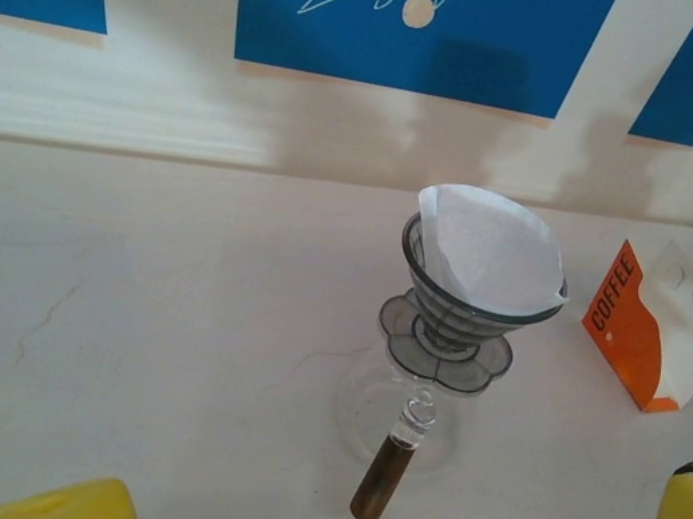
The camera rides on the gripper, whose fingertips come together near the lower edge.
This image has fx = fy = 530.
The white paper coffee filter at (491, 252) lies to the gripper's right.
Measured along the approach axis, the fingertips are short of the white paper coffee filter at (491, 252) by 23.0 cm.
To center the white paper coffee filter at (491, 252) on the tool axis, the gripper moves 5.9 cm right and 3.4 cm down.
